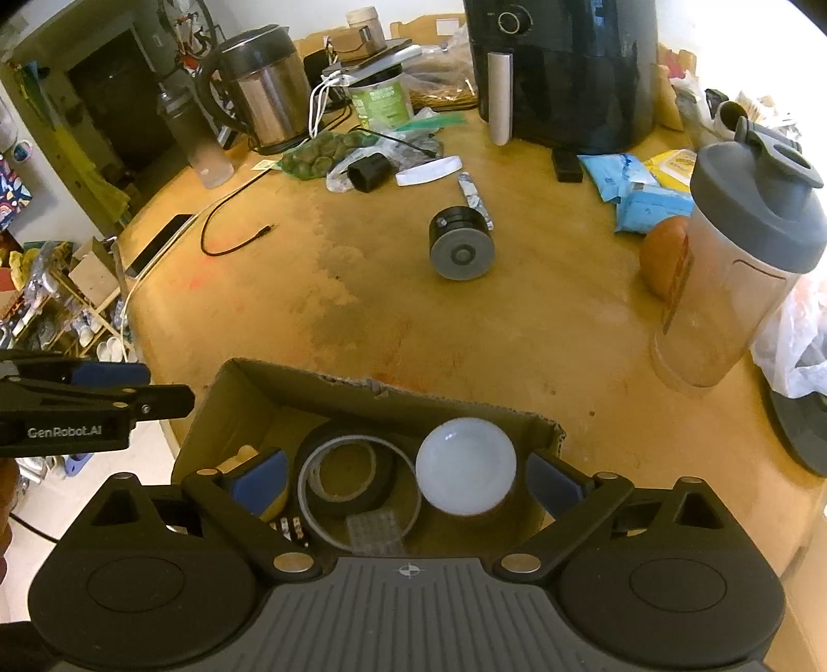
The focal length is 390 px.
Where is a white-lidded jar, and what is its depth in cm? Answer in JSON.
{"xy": [466, 466], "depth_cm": 19.7}
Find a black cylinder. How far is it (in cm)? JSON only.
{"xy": [461, 243], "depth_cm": 32.2}
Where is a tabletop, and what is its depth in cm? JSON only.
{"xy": [543, 331], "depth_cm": 30.8}
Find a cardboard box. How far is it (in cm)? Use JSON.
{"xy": [290, 385], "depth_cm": 26.9}
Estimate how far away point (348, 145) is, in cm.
51.2
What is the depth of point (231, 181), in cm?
63.5
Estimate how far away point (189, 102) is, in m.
0.504
